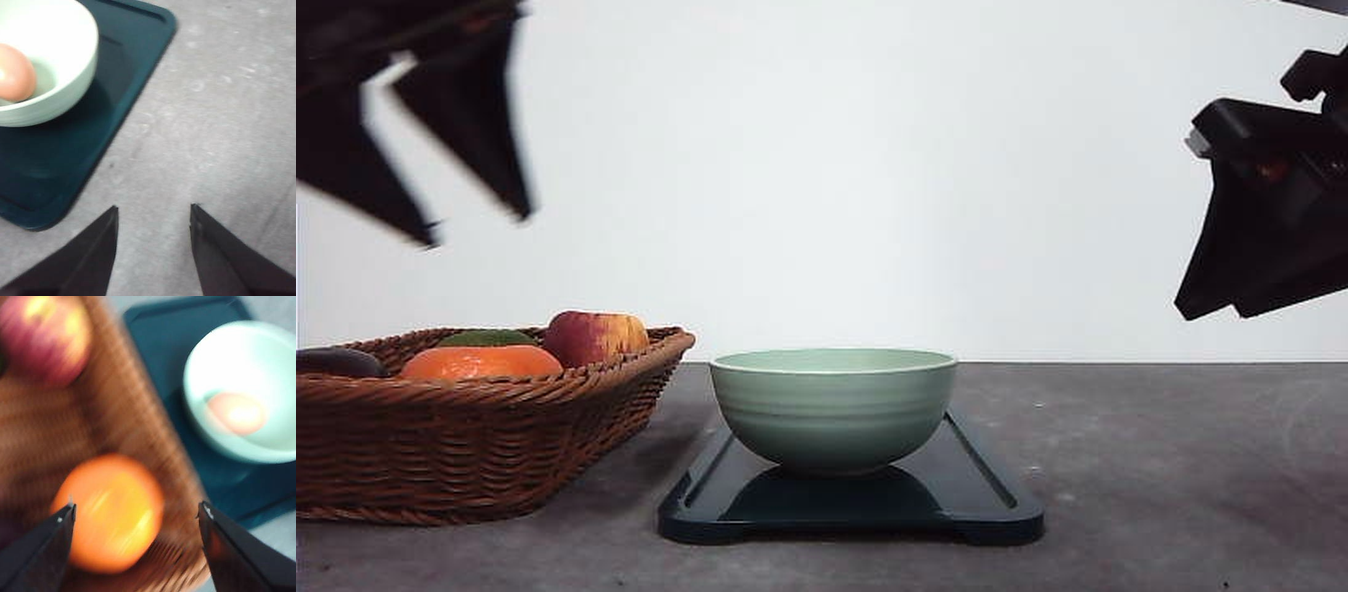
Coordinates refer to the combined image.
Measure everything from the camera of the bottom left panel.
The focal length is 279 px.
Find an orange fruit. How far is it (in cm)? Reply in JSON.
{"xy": [113, 512], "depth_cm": 18.1}
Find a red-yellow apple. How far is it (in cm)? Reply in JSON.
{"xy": [46, 336], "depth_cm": 20.9}
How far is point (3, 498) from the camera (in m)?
0.229
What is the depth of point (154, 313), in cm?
32.8
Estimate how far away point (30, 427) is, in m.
0.252
